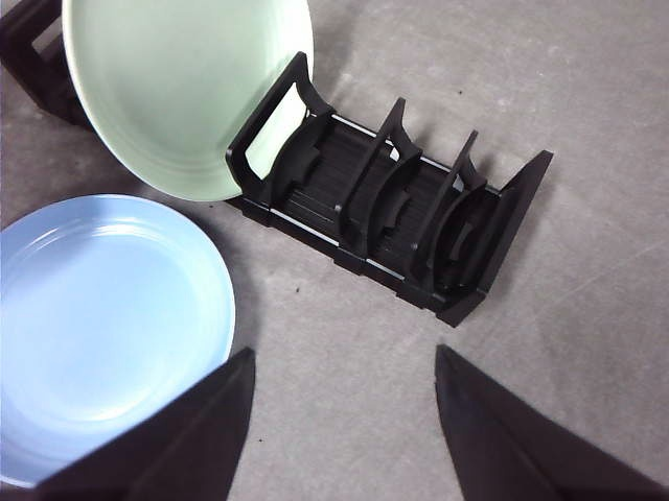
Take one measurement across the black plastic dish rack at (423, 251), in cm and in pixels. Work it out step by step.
Physical span ≈ 18.1 cm
Edge pixels: (249, 119), (510, 243)
Span in pixels = √((510 - 249)² + (243 - 119)²) = 289 px
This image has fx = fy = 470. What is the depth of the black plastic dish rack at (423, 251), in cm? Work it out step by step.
Depth = focal length × physical span / span in pixels = 470 × 18.1 / 289 = 29.4 cm
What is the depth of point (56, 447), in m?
0.292
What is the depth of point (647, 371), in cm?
34.3
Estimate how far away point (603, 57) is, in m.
0.454
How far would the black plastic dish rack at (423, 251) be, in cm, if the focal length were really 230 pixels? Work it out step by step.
Depth = focal length × physical span / span in pixels = 230 × 18.1 / 289 = 14.4 cm
